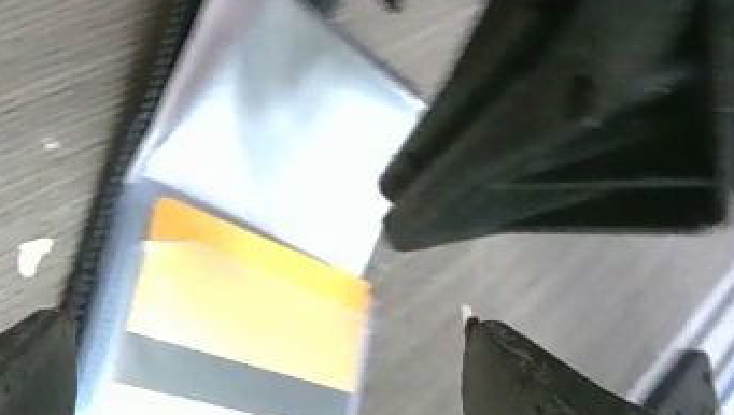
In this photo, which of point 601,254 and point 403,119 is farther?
point 601,254

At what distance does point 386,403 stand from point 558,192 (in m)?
0.127

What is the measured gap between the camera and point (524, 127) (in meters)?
0.195

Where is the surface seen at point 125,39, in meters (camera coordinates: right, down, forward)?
(-0.063, -0.044, 0.239)

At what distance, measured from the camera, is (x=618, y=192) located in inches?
8.75

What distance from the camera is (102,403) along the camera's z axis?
214mm

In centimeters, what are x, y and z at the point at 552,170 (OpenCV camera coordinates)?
(4.0, -0.8, 21.1)

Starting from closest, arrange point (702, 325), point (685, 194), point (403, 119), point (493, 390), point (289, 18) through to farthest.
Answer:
point (493, 390) < point (685, 194) < point (289, 18) < point (403, 119) < point (702, 325)

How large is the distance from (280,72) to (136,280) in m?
0.077

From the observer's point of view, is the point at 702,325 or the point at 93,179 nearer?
the point at 93,179

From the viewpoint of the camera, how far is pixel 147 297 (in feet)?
0.737

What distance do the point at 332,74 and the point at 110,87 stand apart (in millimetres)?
72

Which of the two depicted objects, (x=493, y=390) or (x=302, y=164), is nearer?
(x=493, y=390)

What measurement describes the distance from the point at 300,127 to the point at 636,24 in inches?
5.18

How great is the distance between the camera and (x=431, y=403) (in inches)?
13.30

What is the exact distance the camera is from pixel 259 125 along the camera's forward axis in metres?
0.257

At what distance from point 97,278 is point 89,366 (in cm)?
2.2

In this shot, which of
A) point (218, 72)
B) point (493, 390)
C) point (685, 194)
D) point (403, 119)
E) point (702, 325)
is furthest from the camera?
point (702, 325)

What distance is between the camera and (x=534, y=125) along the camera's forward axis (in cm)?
19.1

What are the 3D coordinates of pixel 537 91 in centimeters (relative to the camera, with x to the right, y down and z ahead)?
(3.3, -2.3, 19.0)

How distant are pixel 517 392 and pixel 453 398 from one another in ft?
0.782

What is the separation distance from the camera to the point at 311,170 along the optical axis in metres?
0.273

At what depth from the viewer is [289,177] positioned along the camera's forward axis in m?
0.266
